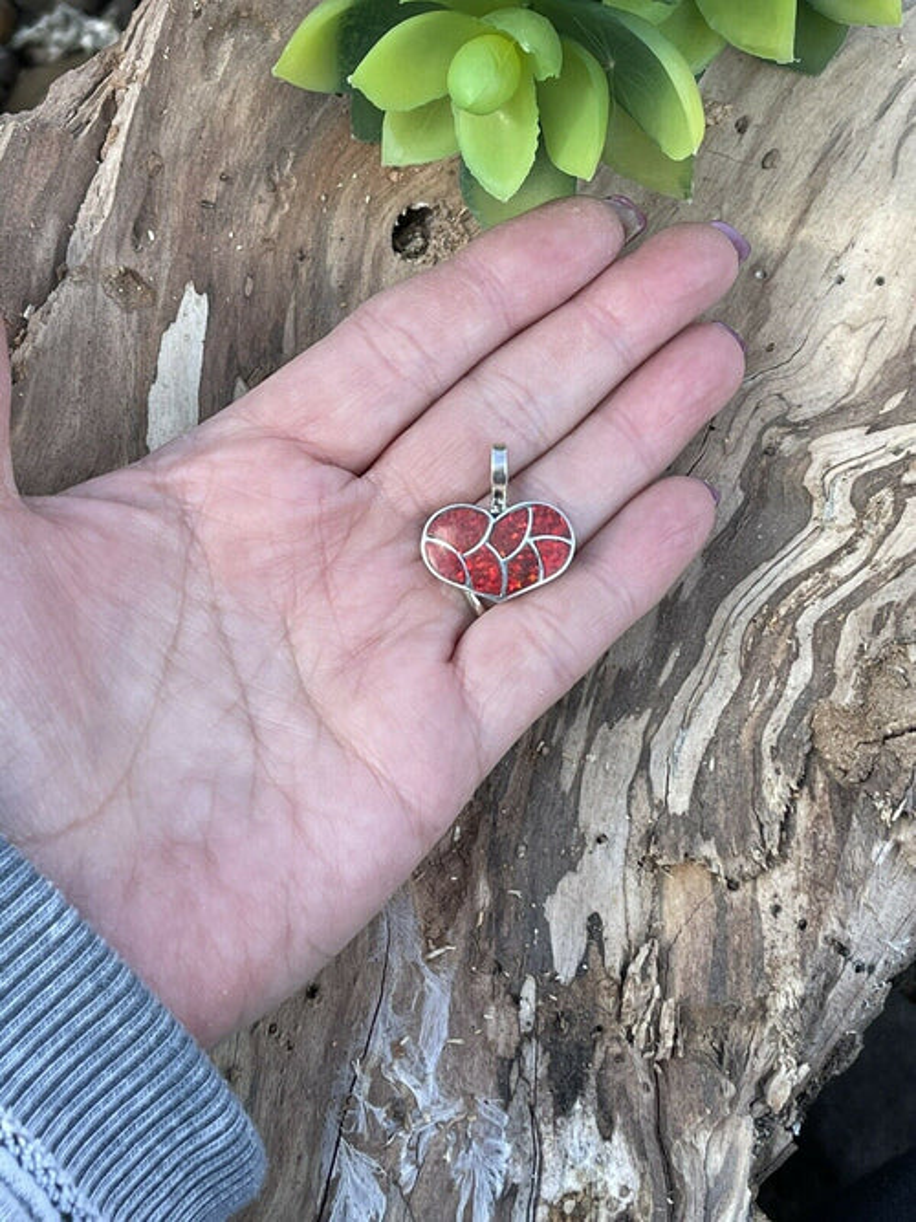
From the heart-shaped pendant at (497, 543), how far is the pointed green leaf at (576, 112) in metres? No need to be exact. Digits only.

0.07

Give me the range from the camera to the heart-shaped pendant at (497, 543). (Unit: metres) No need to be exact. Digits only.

0.32

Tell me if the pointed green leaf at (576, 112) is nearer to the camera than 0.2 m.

Nope

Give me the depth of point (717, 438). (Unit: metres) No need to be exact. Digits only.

0.35

